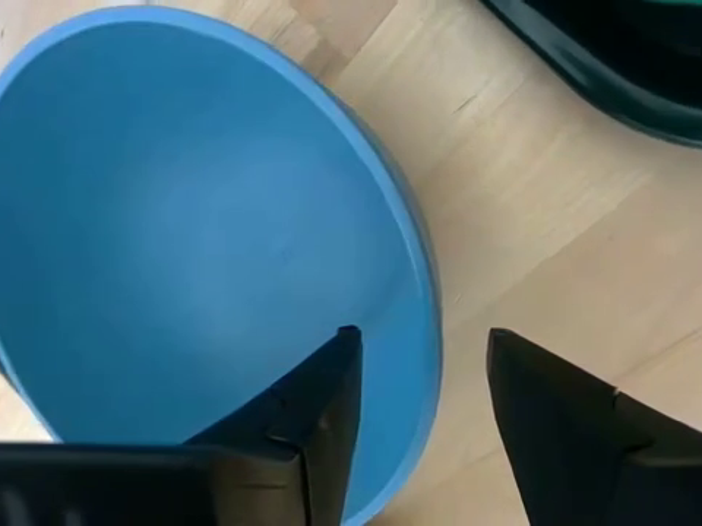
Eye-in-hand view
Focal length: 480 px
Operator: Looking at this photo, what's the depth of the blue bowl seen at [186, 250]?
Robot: About 17.8 centimeters.
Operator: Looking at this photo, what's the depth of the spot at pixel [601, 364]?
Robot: About 15.2 centimeters.
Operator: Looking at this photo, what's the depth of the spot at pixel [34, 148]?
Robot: About 13.4 centimeters.
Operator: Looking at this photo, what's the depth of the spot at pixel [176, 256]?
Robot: About 17.7 centimeters.
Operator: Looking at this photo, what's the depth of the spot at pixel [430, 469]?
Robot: About 18.2 centimeters.
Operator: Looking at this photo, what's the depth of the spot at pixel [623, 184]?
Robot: About 13.8 centimeters.
